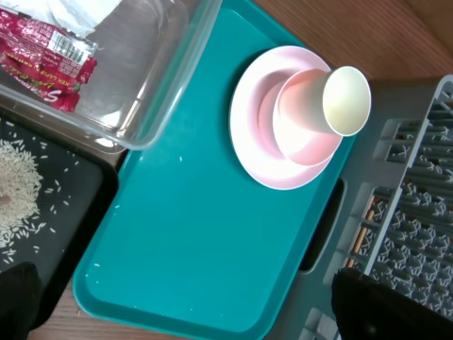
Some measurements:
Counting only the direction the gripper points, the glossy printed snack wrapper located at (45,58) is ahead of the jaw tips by 22 cm.
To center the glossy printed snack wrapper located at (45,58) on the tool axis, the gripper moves 13 cm to the left and 4 cm up.
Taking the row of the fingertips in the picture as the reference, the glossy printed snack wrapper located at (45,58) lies above it.
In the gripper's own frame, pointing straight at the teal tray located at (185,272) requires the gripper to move down.
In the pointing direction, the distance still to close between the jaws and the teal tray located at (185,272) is 23 cm.
